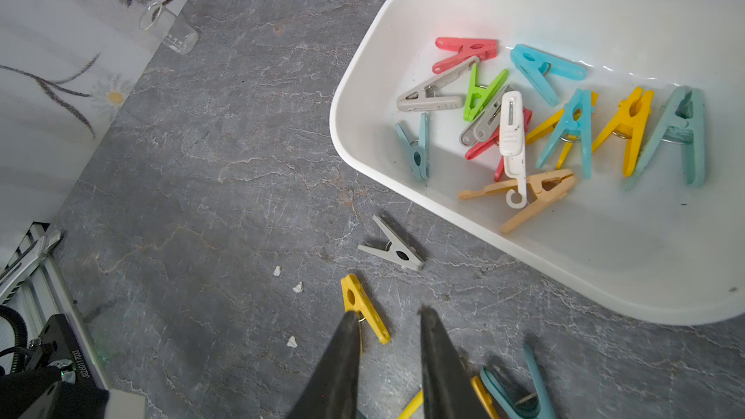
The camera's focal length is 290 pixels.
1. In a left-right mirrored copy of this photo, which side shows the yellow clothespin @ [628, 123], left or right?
Left
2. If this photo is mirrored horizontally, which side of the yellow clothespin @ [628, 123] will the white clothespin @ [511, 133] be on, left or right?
Right
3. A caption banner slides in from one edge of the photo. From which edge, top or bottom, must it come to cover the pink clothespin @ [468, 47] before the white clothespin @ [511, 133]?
Top
